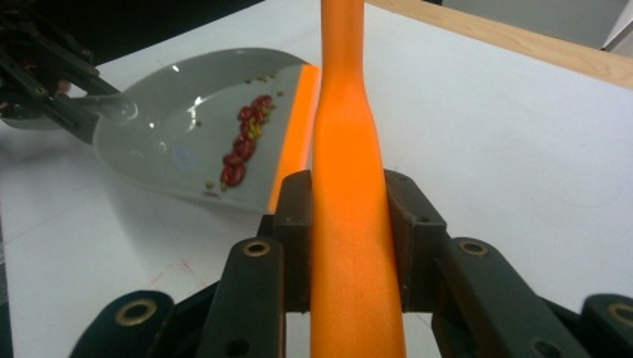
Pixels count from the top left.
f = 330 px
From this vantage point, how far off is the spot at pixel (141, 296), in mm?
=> That's 61 mm.
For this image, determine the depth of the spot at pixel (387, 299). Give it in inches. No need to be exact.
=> About 3 in.
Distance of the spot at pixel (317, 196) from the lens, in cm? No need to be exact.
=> Looks like 9 cm.
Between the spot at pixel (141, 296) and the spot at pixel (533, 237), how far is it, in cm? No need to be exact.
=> Somewhere around 23 cm.
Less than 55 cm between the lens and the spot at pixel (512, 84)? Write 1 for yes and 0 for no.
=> 1
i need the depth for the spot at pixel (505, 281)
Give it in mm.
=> It's about 61 mm away.
